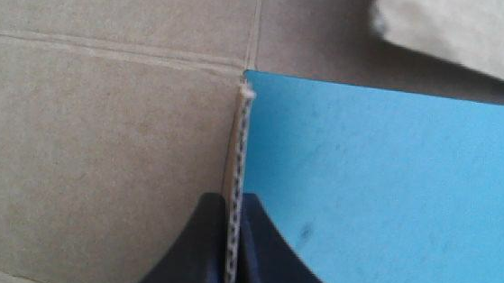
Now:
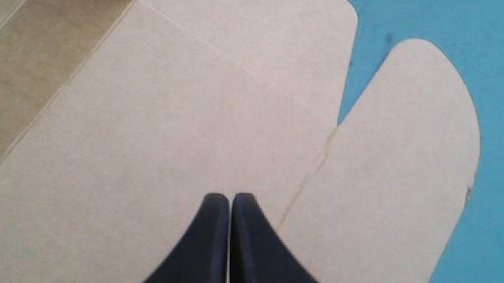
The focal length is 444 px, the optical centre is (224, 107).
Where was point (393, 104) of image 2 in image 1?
out of view
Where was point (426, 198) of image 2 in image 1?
out of view
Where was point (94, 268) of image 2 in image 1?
out of view
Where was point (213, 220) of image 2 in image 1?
on the gripper
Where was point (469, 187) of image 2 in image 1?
out of view
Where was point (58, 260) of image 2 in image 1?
out of view
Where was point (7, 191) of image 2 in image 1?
out of view
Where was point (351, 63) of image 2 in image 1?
hidden
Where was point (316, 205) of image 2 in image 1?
out of view
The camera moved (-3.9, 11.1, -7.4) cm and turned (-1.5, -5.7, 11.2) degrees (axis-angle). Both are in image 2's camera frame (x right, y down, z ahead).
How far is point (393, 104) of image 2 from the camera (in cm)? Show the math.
Match in image 1: out of view, so can't triangulate
Estimated depth: about 33.4 cm
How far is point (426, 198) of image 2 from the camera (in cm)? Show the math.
Match in image 1: out of view, so can't triangulate
Estimated depth: about 31.1 cm
